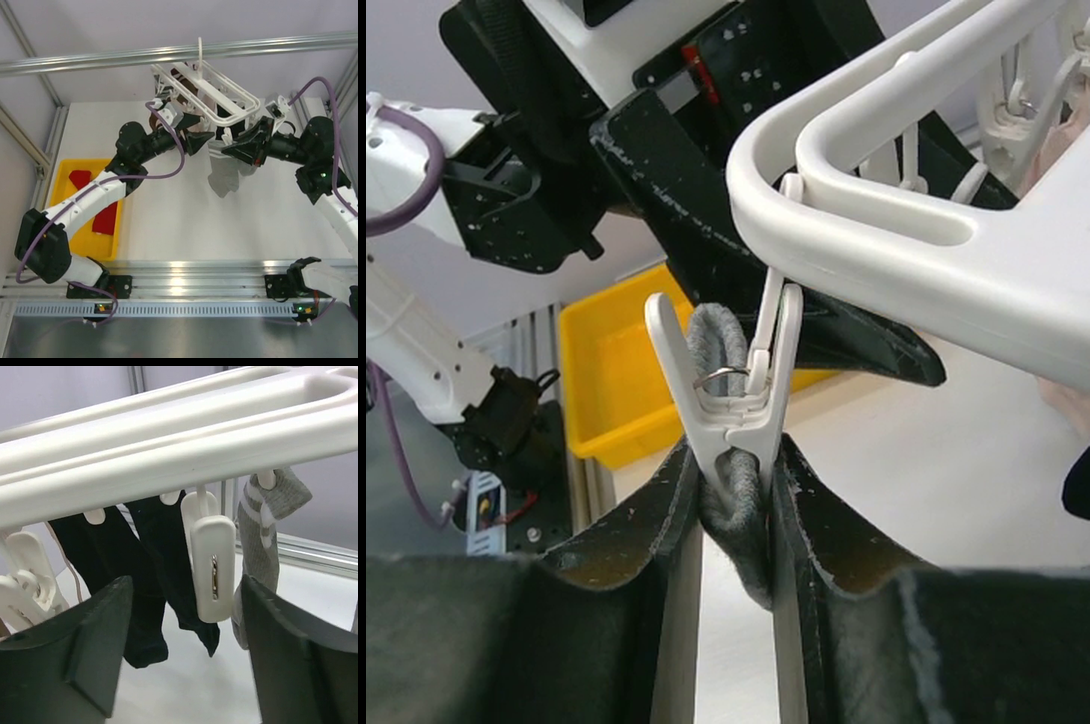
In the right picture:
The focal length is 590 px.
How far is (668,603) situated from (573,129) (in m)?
0.249

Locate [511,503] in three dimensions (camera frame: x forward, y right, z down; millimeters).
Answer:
(640, -231, 151)

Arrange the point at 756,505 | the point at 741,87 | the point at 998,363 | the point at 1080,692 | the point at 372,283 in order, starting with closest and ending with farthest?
the point at 1080,692, the point at 756,505, the point at 741,87, the point at 372,283, the point at 998,363

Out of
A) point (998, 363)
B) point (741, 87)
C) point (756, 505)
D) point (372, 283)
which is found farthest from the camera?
point (998, 363)

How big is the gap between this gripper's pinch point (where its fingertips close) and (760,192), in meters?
0.069

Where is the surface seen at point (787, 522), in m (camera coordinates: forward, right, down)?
(0.092, 0.009, 0.025)

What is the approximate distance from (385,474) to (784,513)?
0.802m

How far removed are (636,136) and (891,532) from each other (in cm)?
42.4

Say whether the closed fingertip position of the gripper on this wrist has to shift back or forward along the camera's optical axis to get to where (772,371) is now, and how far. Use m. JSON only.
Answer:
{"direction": "back", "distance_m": 0.035}

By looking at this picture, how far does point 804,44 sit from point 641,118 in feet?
0.221

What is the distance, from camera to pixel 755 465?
0.116m

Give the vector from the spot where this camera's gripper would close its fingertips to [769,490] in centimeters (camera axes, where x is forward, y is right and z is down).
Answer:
(-3.3, 0.5, 0.4)

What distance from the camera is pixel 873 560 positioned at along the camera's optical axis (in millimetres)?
75

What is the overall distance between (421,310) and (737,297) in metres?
0.397

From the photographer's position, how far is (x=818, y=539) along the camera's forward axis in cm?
8.4

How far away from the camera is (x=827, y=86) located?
126 millimetres

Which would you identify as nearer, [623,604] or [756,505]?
[623,604]

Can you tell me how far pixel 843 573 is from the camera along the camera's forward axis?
69 millimetres

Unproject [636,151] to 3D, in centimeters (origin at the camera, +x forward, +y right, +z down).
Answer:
(17.5, -2.7, -6.2)

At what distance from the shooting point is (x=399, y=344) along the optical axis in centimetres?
49.1

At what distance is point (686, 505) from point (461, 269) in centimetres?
83.0

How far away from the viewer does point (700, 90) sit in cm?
18.8

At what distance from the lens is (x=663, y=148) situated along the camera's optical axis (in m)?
0.178

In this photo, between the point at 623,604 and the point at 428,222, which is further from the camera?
the point at 428,222

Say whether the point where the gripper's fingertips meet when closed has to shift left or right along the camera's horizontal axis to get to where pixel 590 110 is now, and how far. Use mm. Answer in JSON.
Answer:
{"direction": "left", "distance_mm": 62}

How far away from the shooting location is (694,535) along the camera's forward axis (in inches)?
3.58

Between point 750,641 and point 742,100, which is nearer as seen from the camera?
point 742,100
